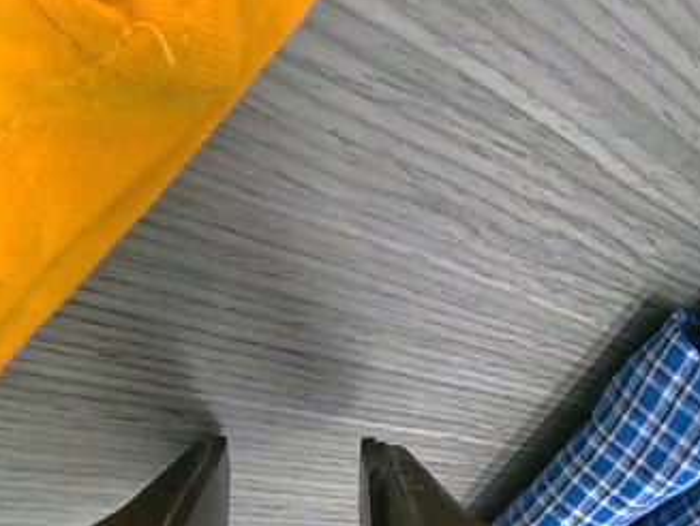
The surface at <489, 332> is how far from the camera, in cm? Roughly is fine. 16 centimeters
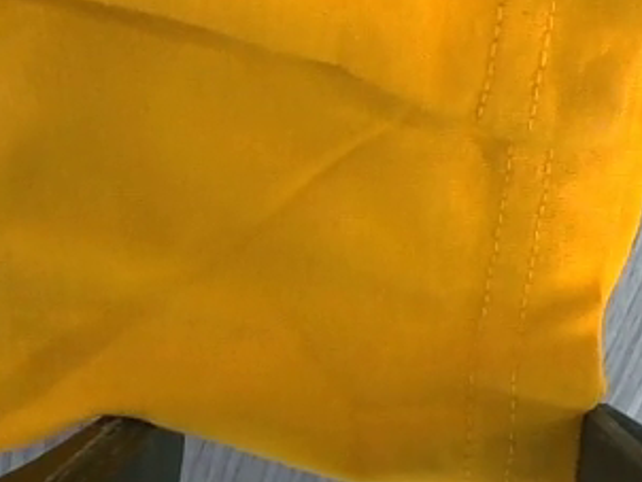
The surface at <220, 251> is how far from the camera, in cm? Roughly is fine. 14 centimeters
